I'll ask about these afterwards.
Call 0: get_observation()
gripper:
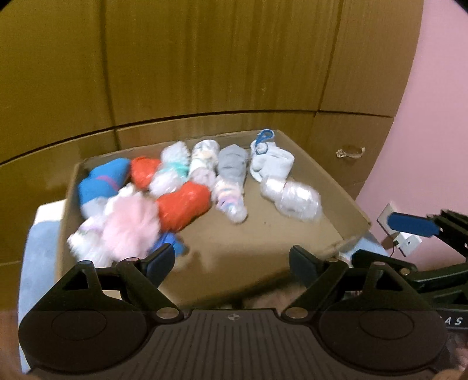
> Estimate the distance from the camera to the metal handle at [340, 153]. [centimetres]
Looks like 45.1 centimeters.
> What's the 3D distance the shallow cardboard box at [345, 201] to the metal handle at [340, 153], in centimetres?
Best guess: 26.9 centimeters.
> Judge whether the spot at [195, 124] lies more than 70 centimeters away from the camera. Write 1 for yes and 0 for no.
0
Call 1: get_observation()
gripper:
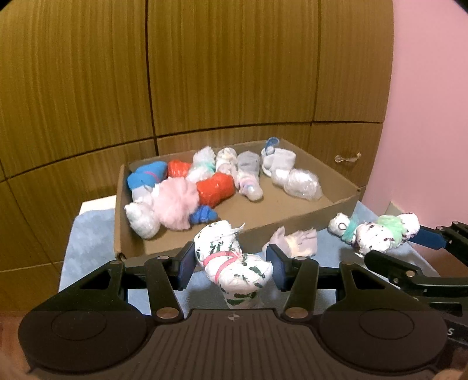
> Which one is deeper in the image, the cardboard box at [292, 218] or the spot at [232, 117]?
Looks like the spot at [232, 117].
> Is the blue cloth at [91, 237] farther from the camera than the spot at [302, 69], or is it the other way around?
It's the spot at [302, 69].
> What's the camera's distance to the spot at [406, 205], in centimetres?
Maybe 53.1 centimeters.
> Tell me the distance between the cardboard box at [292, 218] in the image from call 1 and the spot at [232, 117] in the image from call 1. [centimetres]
22.6 centimeters or so.
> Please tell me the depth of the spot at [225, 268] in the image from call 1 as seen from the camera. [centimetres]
The depth is 11.7 centimeters.
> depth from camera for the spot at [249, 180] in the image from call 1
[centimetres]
Its depth is about 31.2 centimeters.
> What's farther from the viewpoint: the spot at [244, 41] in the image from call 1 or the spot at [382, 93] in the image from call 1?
I think the spot at [382, 93] in the image from call 1.
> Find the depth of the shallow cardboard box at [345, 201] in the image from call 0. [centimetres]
Maybe 23.0 centimeters.
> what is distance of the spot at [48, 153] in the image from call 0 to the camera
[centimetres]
Looks like 21.2 centimeters.
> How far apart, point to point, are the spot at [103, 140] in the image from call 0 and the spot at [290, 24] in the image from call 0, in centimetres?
Estimated: 29.2 centimeters.
